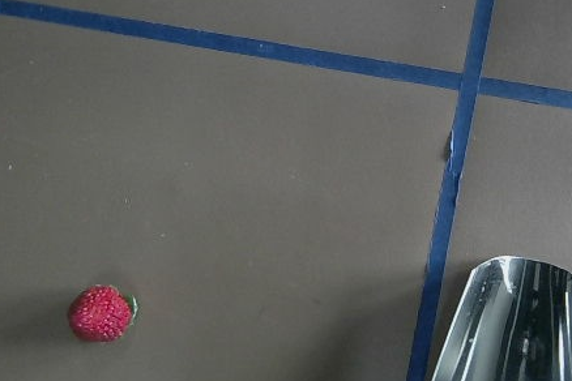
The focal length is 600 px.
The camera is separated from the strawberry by 325 millimetres.
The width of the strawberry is 35 millimetres.
